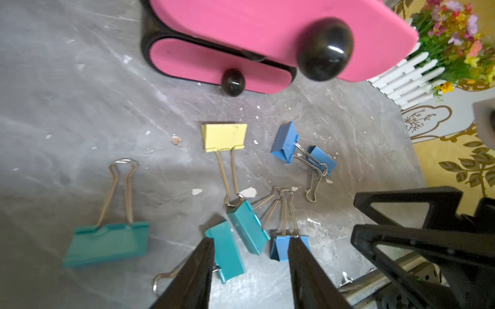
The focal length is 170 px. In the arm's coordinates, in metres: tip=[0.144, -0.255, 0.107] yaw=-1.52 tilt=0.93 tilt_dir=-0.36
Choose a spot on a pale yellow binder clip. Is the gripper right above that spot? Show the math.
Pale yellow binder clip: pixel (224, 136)
Where the gripper would land: (202, 233)
Gap right in the picture ≈ 0.013 m
Gap up in the picture ≈ 0.101 m
Picture right, in the arm's axes = (cos(yaw), sin(yaw)) = (cos(-1.52), sin(-1.52)) = (0.051, -0.999)
Picture up, in the arm's axes = (-sin(yaw), cos(yaw)) = (0.999, 0.051)
Move = gap right × picture right + gap up × picture up = 0.013 × (0.051, -0.999) + 0.101 × (0.999, 0.051) = (0.102, -0.008) m
New position = tip + move = (0.144, -0.255) + (0.102, -0.008) = (0.246, -0.263) m
Length of the move = √(0.102² + (-0.008)²) = 0.102 m
Lined up (within 0.02 m)? 0.102 ≥ 0.02, so no
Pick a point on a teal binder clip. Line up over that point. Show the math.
Teal binder clip: pixel (229, 263)
Where the gripper would land: (202, 233)
Gap right in the picture ≈ 0.027 m
Gap up in the picture ≈ -0.025 m
Picture right, in the arm's axes = (cos(yaw), sin(yaw)) = (cos(-1.52), sin(-1.52)) = (0.051, -0.999)
Picture up, in the arm's axes = (-sin(yaw), cos(yaw)) = (0.999, 0.051)
Move = gap right × picture right + gap up × picture up = 0.027 × (0.051, -0.999) + (-0.025) × (0.999, 0.051) = (-0.024, -0.028) m
New position = tip + move = (0.144, -0.255) + (-0.024, -0.028) = (0.120, -0.283) m
Length of the move = √((-0.024)² + (-0.028)²) = 0.037 m
Lined up before the move (within 0.02 m)? 0.037 ≥ 0.02, so no
